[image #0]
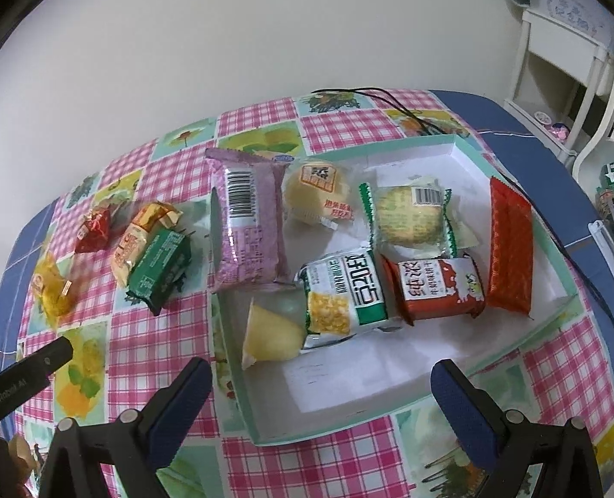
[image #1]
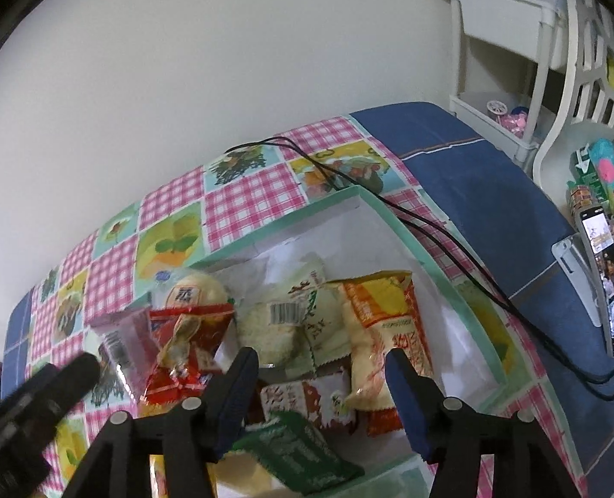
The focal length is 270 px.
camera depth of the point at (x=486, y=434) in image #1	50 millimeters
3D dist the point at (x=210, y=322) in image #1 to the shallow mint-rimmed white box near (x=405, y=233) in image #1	182 millimeters
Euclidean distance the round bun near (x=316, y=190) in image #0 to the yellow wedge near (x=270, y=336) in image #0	117 millimeters
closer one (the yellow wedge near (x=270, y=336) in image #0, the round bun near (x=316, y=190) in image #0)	the yellow wedge
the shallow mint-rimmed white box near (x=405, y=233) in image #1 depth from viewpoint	228 millimeters
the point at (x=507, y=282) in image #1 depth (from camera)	205 millimeters
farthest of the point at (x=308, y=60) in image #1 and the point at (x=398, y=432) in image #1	the point at (x=308, y=60) in image #1
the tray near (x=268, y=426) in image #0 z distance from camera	152 millimeters
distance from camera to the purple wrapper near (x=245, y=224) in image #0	169 millimeters
